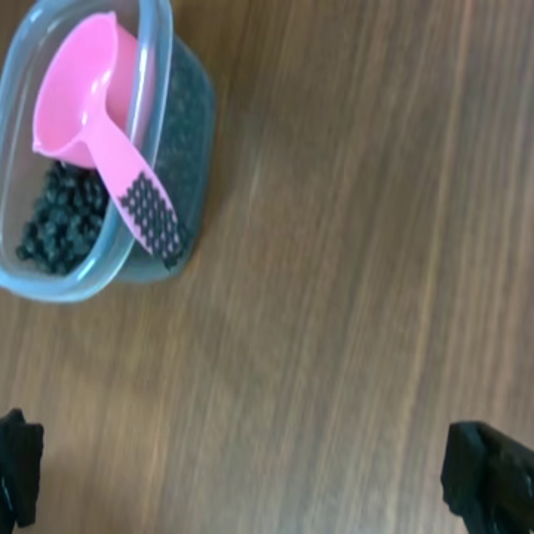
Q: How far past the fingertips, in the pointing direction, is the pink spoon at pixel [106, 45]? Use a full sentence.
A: Depth-wise, along the approach, the pink spoon at pixel [106, 45] lies in front of the fingers by 18.4 centimeters.
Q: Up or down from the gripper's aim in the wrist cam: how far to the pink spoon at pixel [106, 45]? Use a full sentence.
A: In the gripper frame, the vertical correction needed to align with the pink spoon at pixel [106, 45] is 7.2 centimeters up.
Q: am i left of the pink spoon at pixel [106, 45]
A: nope
